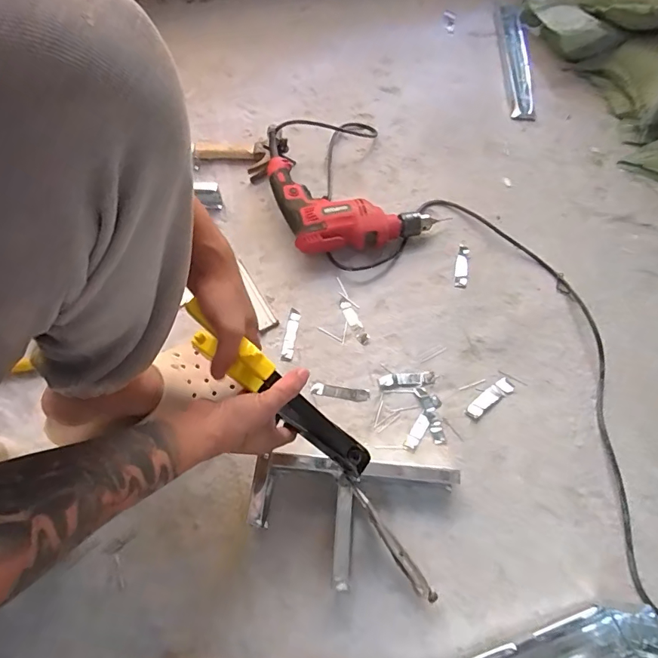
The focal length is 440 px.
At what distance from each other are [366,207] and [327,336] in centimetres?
22.4

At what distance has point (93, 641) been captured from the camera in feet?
1.63

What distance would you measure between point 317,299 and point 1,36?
1.856ft

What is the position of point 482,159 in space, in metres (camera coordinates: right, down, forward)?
(0.298, -0.328, 0.863)

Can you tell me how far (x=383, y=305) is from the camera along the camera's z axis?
0.71m

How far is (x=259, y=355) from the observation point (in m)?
0.44

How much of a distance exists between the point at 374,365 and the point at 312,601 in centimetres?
31.2

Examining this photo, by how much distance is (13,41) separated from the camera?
0.557 ft

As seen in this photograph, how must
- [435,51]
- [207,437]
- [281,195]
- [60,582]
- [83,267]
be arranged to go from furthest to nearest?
[435,51]
[281,195]
[60,582]
[207,437]
[83,267]

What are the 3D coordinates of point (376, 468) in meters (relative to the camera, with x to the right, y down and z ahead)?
(0.058, 0.172, 0.550)

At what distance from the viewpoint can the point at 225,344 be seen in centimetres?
41.1

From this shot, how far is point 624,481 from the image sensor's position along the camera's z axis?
582 millimetres

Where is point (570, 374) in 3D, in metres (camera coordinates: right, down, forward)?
(0.352, 0.067, 0.650)

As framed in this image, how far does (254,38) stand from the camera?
109.0cm

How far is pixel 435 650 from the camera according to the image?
0.50 meters

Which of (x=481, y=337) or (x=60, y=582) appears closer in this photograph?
(x=60, y=582)

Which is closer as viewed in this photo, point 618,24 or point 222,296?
point 222,296

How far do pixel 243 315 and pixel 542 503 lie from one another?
453 mm

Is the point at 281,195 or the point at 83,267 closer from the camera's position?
the point at 83,267

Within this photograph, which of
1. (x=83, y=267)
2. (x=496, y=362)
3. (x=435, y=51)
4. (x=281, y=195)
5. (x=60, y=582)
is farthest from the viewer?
(x=435, y=51)

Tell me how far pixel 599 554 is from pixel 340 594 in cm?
32.0

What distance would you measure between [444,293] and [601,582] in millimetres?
431

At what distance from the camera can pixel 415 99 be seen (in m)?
0.94
